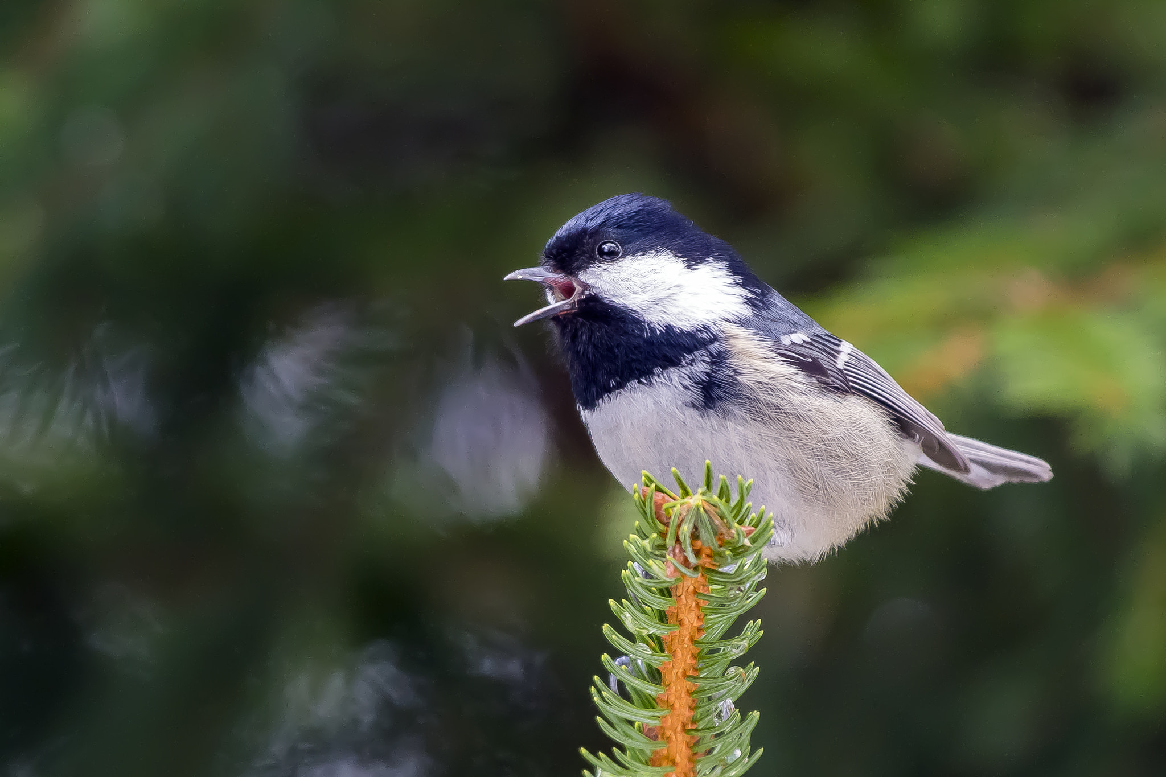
In camera coordinates, the bird at (734, 380) has a depth of 21.4 centimetres.
